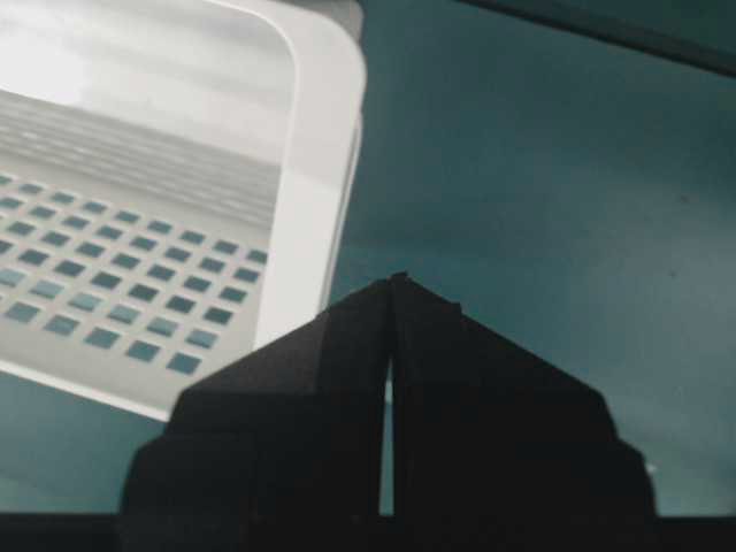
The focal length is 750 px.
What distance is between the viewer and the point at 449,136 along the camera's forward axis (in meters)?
0.303

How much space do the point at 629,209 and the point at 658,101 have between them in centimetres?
4.4

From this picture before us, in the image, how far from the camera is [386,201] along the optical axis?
322 millimetres

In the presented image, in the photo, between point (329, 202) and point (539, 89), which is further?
point (539, 89)

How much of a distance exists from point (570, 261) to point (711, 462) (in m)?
0.120

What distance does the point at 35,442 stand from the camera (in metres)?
0.432

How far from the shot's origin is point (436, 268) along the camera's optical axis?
33.1cm

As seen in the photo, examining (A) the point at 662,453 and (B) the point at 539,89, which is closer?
(B) the point at 539,89

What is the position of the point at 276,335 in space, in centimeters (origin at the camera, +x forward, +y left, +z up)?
(21.9, 2.5, -1.4)

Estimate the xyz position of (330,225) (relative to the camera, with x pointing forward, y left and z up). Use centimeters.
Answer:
(19.9, 0.9, 1.6)

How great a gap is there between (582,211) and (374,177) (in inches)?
3.43

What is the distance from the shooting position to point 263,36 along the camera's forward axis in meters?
0.300

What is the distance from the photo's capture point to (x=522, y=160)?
30.1cm

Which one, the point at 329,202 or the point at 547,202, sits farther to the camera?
the point at 547,202

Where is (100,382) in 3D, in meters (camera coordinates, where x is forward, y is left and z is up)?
(0.245, 0.086, -0.031)

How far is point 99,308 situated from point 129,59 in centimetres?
11.2

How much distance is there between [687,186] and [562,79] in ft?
0.212

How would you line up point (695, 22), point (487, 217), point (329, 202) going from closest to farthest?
point (329, 202), point (695, 22), point (487, 217)

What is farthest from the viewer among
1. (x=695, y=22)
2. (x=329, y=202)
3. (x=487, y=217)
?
(x=487, y=217)

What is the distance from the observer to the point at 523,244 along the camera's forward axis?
12.47 inches

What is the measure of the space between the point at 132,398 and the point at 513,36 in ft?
0.620

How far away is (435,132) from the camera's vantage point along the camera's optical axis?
0.996 ft

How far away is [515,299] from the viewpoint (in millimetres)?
329
